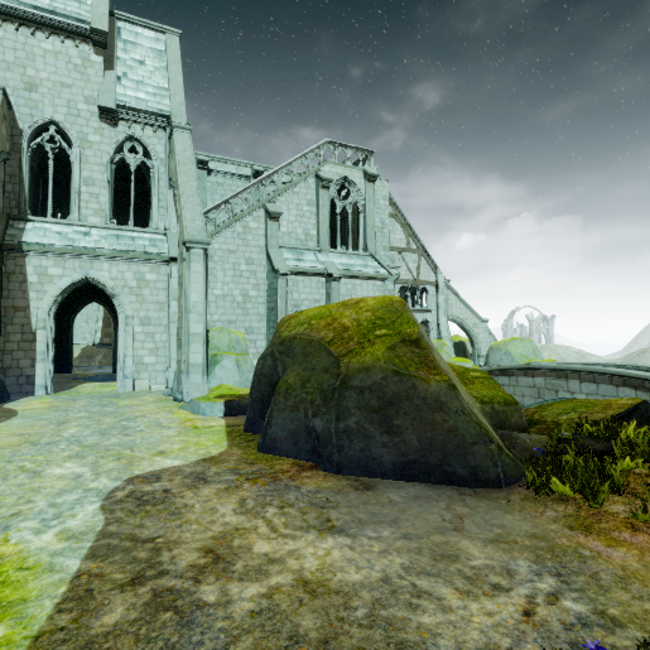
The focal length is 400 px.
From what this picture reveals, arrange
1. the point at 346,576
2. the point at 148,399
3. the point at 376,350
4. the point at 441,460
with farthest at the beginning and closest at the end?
1. the point at 148,399
2. the point at 376,350
3. the point at 441,460
4. the point at 346,576

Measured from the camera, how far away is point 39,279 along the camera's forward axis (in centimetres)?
1529

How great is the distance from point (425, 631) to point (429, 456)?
353 cm

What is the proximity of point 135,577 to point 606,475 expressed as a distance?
598 cm

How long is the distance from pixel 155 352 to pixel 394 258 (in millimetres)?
18700

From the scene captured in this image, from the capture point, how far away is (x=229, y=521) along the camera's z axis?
5.04 m

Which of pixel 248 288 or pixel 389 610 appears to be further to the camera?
pixel 248 288

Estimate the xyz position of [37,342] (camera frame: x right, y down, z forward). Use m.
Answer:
(-11.29, 0.69, 15.15)

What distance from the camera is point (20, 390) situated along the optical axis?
1493 cm

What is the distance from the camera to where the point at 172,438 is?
8988mm

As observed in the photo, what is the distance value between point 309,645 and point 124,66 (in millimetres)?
23303

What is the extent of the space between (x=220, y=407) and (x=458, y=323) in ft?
83.5

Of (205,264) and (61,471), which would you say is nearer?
(61,471)

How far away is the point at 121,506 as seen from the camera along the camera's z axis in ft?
17.7

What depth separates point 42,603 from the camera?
3452 mm

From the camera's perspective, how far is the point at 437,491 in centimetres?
619

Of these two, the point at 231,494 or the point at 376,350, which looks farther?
the point at 376,350

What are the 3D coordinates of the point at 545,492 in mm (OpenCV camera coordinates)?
(3046, 2324, 5889)

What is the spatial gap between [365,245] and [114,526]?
21475 mm

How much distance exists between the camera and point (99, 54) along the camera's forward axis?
56.1 ft

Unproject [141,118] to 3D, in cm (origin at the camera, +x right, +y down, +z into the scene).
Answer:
(-842, -951, 1778)

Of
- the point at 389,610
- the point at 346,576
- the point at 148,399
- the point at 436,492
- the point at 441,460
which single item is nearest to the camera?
the point at 389,610

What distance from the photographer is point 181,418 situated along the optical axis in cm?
1119
